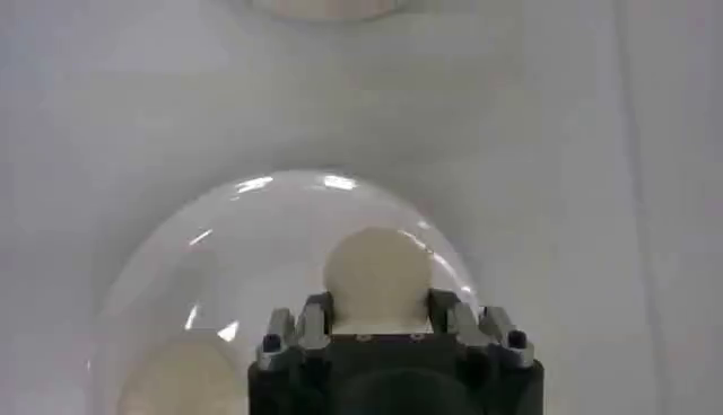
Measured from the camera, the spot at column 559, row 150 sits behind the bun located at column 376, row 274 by 0.163 m.
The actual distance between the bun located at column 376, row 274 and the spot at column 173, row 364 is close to 0.202 m.
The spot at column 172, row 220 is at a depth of 0.278 m.
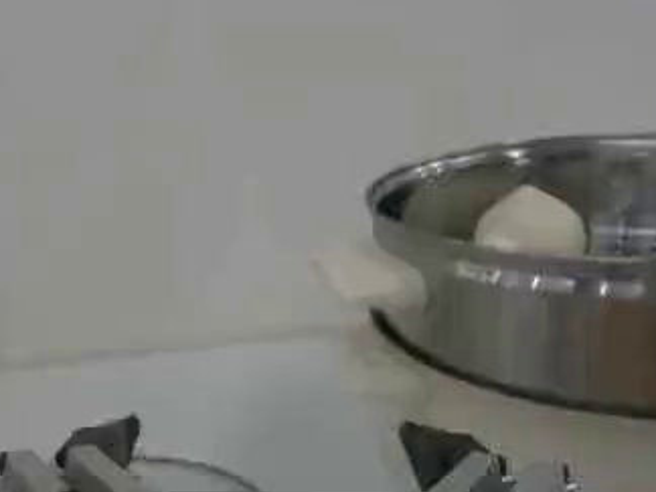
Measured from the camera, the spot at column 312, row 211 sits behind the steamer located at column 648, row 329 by 0.415 m.
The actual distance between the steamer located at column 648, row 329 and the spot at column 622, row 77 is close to 0.477 m.
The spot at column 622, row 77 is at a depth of 0.700 m.
